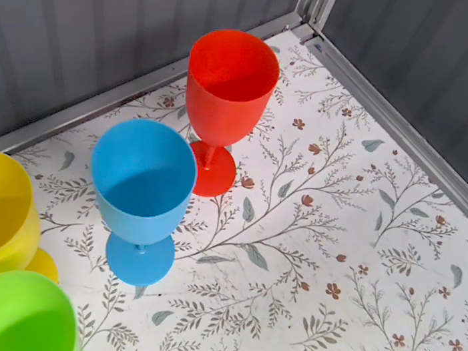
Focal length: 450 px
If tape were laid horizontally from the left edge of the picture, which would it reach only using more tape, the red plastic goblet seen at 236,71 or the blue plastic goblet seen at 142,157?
the red plastic goblet
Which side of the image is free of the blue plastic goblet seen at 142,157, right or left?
right
